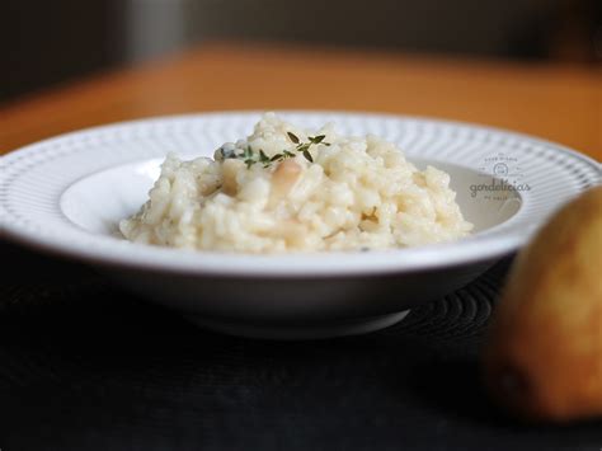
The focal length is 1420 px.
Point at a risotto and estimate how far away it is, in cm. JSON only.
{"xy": [297, 197], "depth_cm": 53.4}
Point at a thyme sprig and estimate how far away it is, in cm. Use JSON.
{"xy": [280, 156], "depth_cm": 55.7}
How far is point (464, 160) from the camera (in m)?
0.644
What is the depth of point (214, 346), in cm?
52.7
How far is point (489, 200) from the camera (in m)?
0.611
